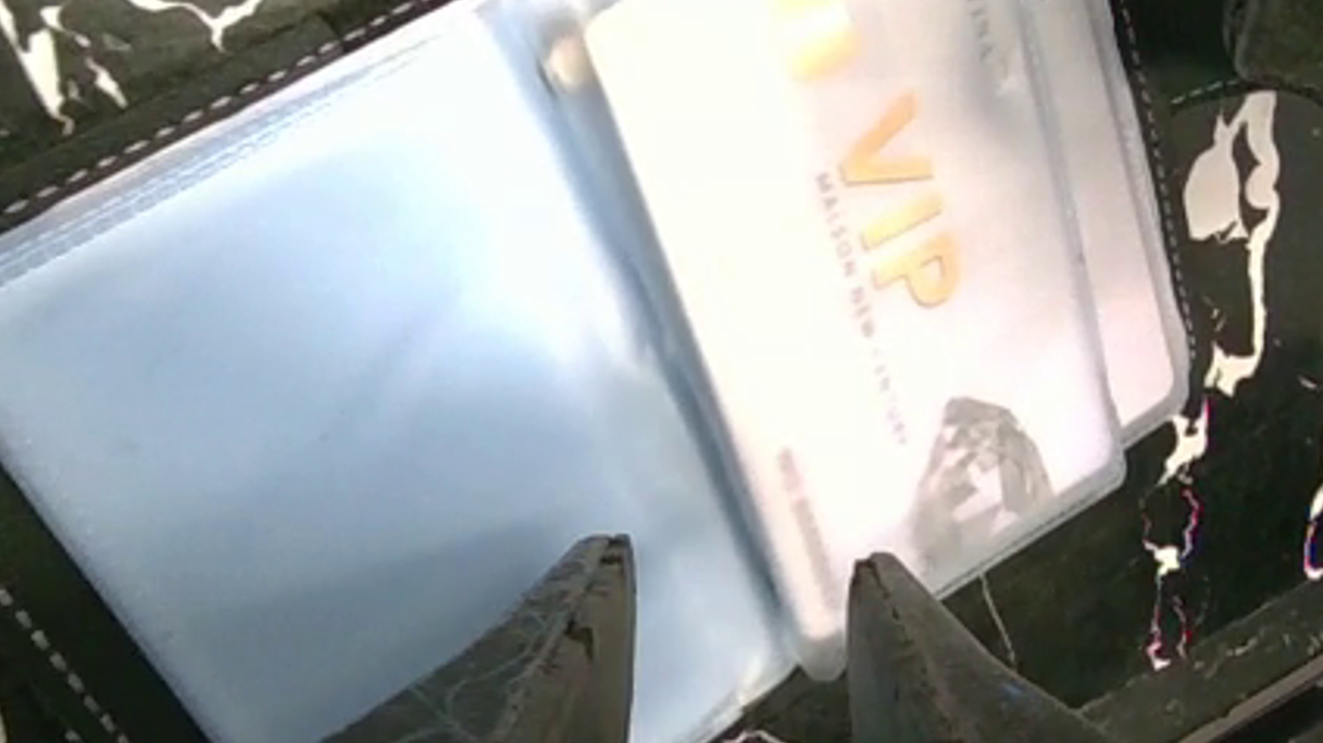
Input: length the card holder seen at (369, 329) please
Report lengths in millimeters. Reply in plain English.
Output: Taking its longest dimension, the card holder seen at (369, 329) measures about 150 millimeters.
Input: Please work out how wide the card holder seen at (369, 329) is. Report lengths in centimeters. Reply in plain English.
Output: The real-world width of the card holder seen at (369, 329) is close to 9 centimeters.
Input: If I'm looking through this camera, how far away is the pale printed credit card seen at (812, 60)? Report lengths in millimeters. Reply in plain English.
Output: Measured from the camera, the pale printed credit card seen at (812, 60) is 156 millimeters away.
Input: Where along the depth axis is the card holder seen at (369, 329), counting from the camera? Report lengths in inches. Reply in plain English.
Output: From the lens, the card holder seen at (369, 329) is about 6 inches away.
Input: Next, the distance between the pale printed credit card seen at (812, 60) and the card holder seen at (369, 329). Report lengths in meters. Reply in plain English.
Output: Taking depth into account, the pale printed credit card seen at (812, 60) and the card holder seen at (369, 329) are 0.06 meters apart.
